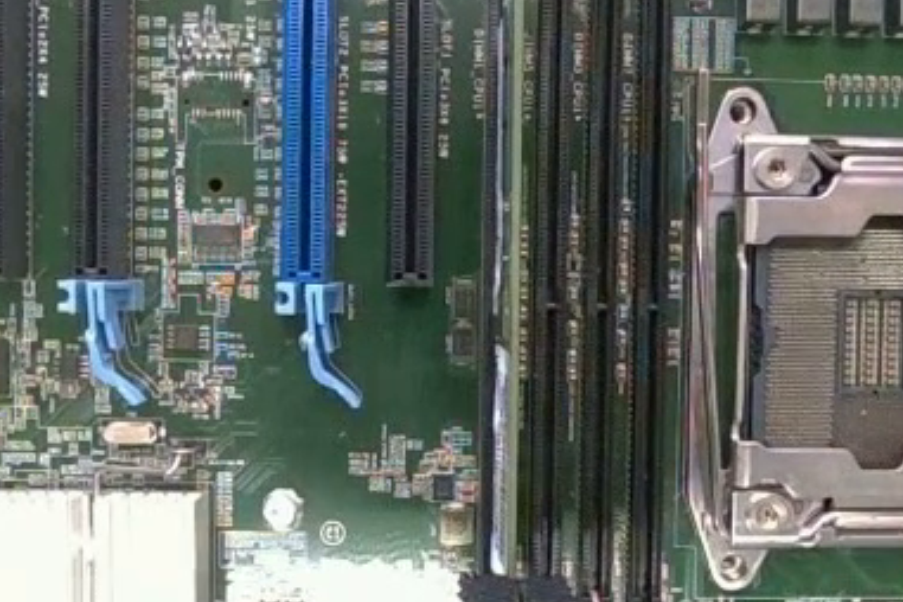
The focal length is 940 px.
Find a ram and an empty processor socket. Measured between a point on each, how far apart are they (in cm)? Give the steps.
Ram: pixel (503, 209), depth ≈ 18.7 cm
Empty processor socket: pixel (885, 340), depth ≈ 19.1 cm
Difference in the image plane ≈ 8.3 cm
Depth difference = 19.1 − 18.7 = 0.4 cm
Total distance = √(difference in the image plane² + depth difference²) = √(8.3² + 0.4²) = 8.3 cm
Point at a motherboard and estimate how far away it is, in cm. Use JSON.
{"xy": [247, 117], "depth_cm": 18.9}
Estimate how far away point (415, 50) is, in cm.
18.7
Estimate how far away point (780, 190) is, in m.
0.19
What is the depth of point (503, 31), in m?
0.18
